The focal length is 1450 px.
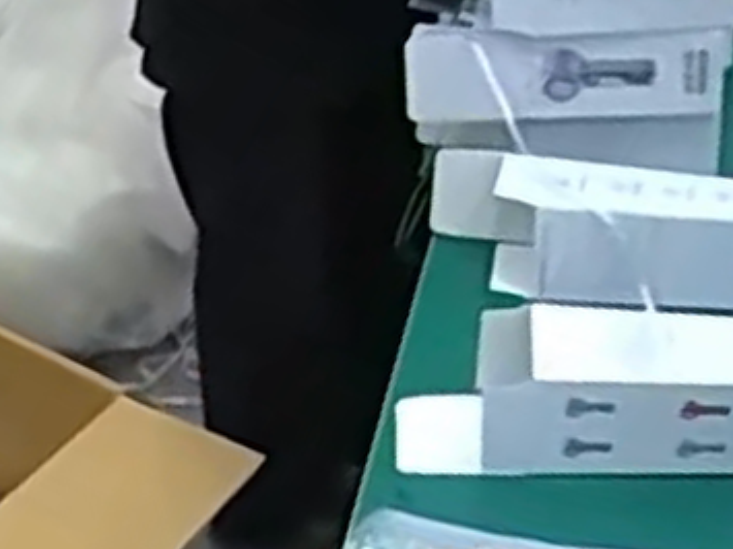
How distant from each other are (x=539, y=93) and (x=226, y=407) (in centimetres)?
85.5

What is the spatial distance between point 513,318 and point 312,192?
560mm

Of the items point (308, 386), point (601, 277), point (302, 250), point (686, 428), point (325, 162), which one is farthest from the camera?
point (308, 386)

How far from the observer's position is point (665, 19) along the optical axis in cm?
116.0

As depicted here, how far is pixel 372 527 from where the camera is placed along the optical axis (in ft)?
2.67

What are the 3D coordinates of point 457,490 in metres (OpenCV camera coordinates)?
(0.061, 0.144, 0.968)

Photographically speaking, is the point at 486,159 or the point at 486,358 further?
the point at 486,159

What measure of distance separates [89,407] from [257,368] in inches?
8.96

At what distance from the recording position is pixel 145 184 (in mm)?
2208

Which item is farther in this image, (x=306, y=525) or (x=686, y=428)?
(x=306, y=525)

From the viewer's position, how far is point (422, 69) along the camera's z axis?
116.8 cm

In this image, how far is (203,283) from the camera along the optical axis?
1.75 m

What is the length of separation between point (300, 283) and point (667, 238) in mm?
625

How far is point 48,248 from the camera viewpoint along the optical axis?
2187mm

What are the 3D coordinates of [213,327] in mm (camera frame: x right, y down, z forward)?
(-191, 66, 1807)

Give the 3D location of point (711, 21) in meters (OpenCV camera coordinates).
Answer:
(0.277, -0.203, 1.159)

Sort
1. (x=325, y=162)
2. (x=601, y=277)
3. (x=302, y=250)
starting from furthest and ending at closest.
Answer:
(x=302, y=250), (x=325, y=162), (x=601, y=277)

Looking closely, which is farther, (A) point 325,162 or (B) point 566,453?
(A) point 325,162

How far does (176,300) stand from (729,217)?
129.8cm

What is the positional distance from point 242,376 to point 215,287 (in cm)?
14.8

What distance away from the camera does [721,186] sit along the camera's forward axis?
3.620 ft

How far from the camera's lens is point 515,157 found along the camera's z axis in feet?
3.70

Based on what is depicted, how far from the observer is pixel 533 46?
3.875 feet
